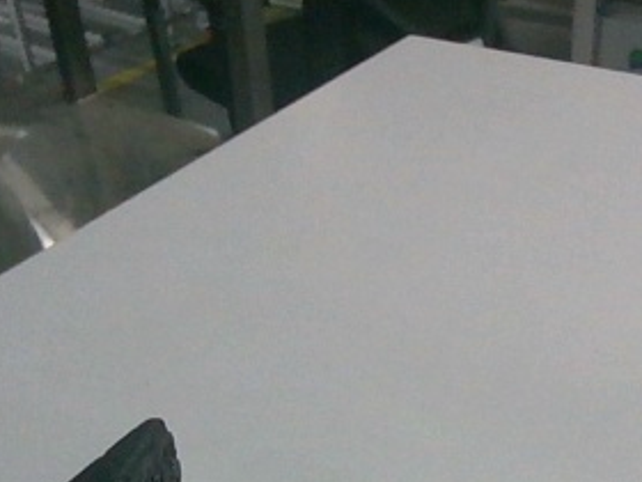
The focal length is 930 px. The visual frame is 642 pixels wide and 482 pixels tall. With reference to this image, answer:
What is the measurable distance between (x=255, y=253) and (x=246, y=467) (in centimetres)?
19.4

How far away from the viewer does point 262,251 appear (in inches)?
24.48

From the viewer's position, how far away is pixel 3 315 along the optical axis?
1.910 ft

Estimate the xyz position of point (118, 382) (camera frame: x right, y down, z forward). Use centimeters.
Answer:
(-10.5, 7.5, 51.8)

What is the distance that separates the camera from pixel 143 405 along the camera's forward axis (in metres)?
0.500

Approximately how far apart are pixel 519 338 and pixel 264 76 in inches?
33.07

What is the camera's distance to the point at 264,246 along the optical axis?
0.624 m

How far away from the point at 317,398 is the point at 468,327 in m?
0.100

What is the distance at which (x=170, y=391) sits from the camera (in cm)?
50.7

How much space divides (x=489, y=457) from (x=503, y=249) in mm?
192

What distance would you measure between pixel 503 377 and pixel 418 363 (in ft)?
0.155

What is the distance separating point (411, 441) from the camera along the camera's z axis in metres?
0.453

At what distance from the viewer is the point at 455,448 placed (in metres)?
0.447

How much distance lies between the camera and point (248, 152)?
2.466 ft

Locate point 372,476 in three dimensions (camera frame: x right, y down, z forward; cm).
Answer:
(2.5, 11.0, 43.8)

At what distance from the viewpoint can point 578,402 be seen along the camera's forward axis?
1.523 ft

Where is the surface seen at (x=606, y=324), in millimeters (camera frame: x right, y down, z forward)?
(164, 49, 518)
